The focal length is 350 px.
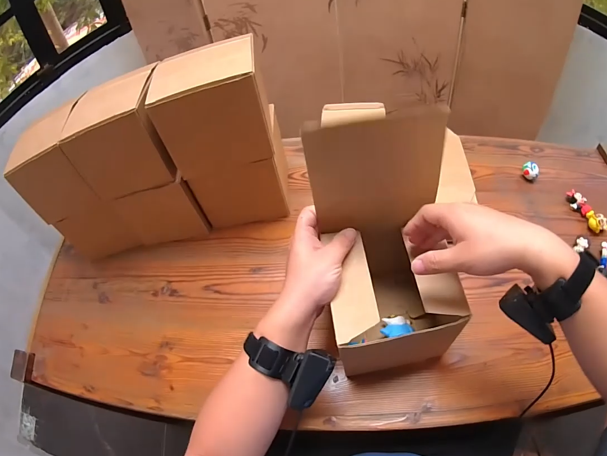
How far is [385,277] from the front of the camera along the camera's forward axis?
50.0 cm

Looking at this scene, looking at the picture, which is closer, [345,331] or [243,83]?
[345,331]

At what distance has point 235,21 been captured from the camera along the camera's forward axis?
3.098 ft

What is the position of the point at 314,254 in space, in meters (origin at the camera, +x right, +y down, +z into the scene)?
(0.012, 0.029, 0.370)

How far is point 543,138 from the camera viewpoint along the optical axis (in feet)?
3.612

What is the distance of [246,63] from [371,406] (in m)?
0.496

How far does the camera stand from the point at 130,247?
0.652 meters

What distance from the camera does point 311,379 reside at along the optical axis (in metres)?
0.335

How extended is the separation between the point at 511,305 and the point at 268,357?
0.833 ft

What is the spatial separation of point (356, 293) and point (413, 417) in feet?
0.695

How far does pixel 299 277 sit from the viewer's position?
0.360 m

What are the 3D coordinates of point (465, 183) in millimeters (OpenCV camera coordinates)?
(288, -84, 566)

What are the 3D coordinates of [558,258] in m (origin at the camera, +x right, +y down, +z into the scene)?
(0.218, 0.021, 0.235)

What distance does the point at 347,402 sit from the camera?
1.455ft

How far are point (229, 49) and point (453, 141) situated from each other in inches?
17.75

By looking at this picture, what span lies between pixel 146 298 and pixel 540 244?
24.25 inches

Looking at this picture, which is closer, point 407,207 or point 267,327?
point 267,327

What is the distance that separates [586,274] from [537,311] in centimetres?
6.5

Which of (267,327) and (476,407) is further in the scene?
(476,407)

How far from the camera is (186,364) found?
1.639ft

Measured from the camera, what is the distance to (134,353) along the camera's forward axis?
1.708ft
